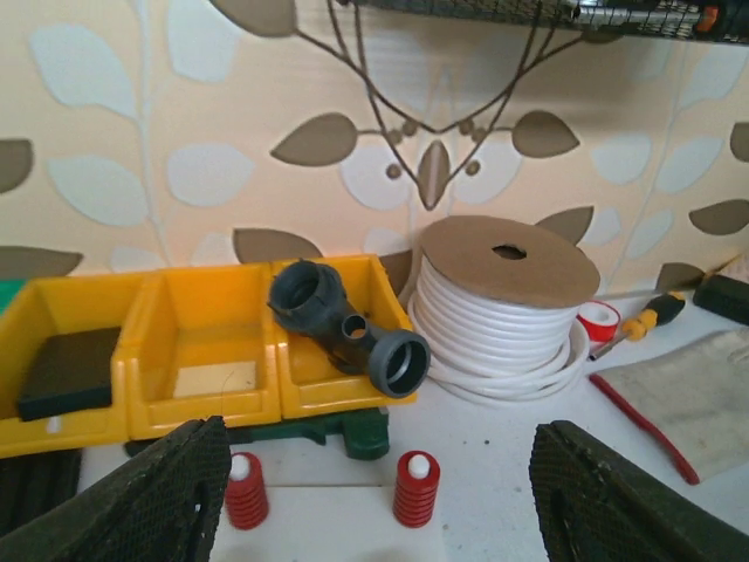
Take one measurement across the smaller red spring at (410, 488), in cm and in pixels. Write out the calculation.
Physical span: about 2.8 cm
Edges: (395, 487), (437, 491)
Apparent span = sqrt((437 - 395)^2 + (491 - 487)^2) = 42 px
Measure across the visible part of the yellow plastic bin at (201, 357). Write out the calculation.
Physical span: about 12.0 cm
Edges: (124, 356), (274, 345)
Apparent span = sqrt((274 - 124)^2 + (356 - 345)^2) = 150 px
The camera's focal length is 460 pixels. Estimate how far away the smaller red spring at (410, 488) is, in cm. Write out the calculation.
Distance = focal length * physical span / apparent span = 460 * 2.8 / 42 = 30.7 cm
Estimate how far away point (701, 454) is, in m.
0.38
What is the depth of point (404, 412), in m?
0.43
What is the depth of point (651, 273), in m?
0.63
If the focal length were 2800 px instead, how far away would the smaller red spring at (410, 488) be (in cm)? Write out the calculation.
Distance = focal length * physical span / apparent span = 2800 * 2.8 / 42 = 186.7 cm
